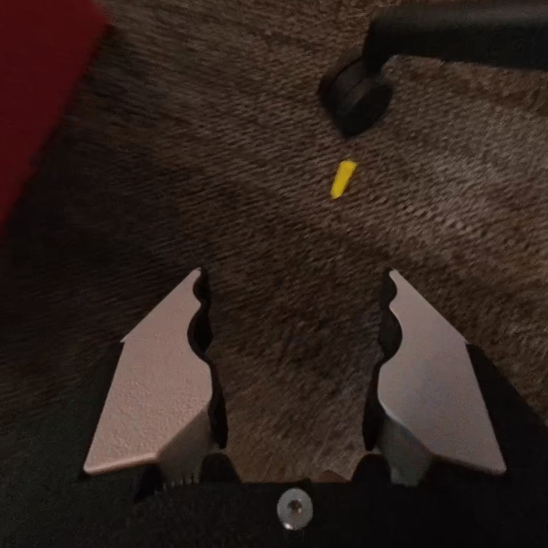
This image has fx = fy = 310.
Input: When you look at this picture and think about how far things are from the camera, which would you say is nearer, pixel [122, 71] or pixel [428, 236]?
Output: pixel [428, 236]
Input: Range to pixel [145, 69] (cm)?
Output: around 39.3 cm
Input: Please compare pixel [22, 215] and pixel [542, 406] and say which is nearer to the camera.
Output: pixel [542, 406]
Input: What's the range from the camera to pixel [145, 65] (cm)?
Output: around 39.4 cm
